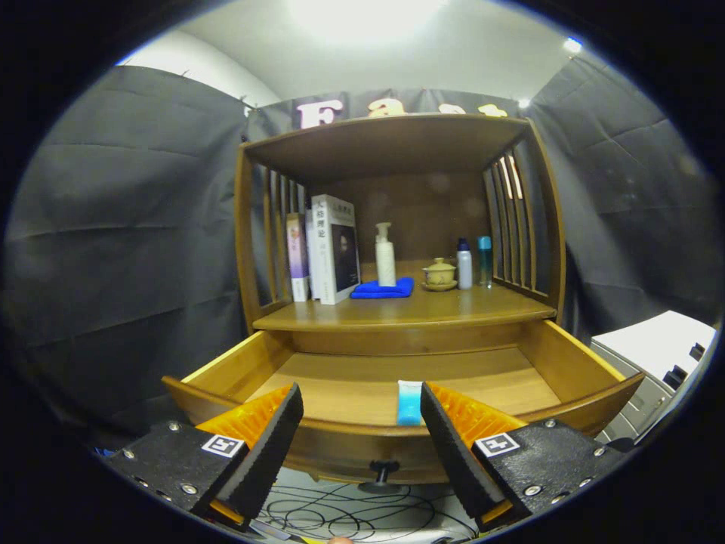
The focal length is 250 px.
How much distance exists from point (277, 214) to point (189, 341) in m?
0.720

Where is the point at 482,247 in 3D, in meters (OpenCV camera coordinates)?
(0.301, -0.073, 0.567)

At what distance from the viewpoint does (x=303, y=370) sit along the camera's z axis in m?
0.426

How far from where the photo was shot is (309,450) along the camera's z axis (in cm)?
15.8

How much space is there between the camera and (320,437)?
15.0cm

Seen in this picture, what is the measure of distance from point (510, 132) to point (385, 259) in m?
0.449

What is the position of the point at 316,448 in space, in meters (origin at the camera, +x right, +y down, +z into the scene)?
(-0.039, 0.171, 0.155)

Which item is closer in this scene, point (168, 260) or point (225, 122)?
point (168, 260)

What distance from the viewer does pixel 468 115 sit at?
0.312m

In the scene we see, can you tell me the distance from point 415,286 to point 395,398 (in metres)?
0.387

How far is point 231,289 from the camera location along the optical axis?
980 mm

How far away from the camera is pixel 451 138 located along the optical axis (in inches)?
16.01

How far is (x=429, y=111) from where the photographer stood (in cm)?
112.7

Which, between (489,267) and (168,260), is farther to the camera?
(168,260)

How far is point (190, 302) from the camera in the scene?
0.811 meters

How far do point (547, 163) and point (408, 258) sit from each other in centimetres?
48.2

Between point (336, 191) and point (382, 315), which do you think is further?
point (336, 191)

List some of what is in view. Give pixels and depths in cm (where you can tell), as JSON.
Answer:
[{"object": "small cup", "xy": [439, 275], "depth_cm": 56.7}, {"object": "black knob", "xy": [384, 471]}, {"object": "little blue tube", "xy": [409, 402]}, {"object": "blue cloth", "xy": [377, 291], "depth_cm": 57.2}, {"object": "pump bottle", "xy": [386, 255], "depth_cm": 60.3}]
